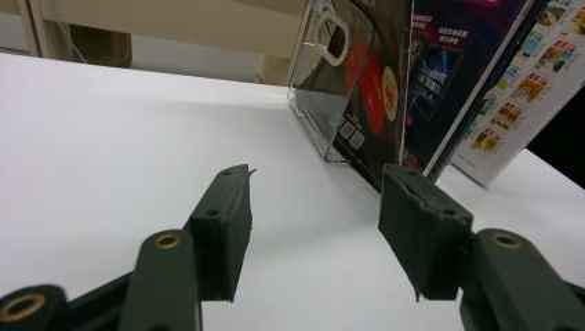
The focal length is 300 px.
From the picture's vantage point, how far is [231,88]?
1.371 ft

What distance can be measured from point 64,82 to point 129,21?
48.68 inches

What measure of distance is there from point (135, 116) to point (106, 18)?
131.0cm

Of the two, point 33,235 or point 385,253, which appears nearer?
point 33,235

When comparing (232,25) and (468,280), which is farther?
(232,25)

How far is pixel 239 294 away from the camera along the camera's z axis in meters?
0.187

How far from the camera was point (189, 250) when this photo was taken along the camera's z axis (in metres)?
0.065

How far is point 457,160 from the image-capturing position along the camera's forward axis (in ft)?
1.334

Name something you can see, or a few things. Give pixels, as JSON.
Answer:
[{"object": "clear plastic bookend", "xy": [324, 90]}]

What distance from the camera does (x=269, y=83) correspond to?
204.7 centimetres

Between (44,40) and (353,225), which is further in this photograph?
(44,40)

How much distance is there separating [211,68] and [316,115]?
6.420 ft

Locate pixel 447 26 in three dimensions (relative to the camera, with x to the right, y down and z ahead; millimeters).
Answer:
(140, -125, 267)

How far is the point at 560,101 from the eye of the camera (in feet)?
1.035

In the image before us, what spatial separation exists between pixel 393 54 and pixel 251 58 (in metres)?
2.377

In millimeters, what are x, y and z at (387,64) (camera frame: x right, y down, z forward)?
(78, -84, 246)

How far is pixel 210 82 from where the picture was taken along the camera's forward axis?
41.9 centimetres

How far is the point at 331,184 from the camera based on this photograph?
307 mm
